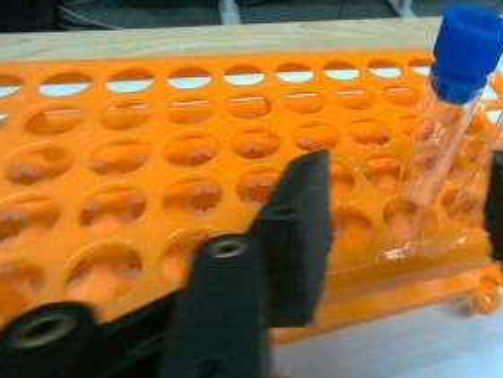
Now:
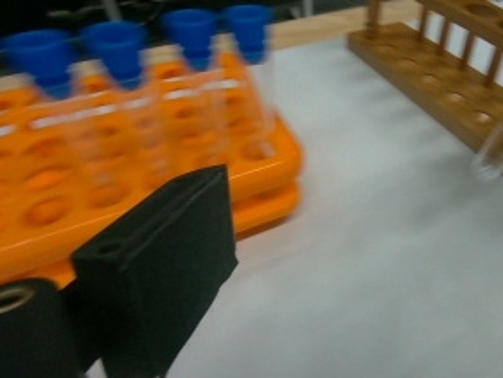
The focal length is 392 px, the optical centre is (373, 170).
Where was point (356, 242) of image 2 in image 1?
out of view
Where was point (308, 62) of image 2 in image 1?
out of view
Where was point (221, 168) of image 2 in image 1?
on the gripper
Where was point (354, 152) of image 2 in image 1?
out of view
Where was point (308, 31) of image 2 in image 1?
hidden
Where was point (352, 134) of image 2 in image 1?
out of view
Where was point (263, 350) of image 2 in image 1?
out of view
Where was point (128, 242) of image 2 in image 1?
on the gripper
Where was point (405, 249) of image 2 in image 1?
out of view
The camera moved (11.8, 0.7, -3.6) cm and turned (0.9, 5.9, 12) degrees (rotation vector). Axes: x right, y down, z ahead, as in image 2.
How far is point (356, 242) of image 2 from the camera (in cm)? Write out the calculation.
Same point in image 1: out of view, so can't triangulate
Depth by eye ~ 22.1 cm
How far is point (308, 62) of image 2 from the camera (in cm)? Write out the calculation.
Same point in image 1: out of view, so can't triangulate
Depth by eye ~ 35.9 cm
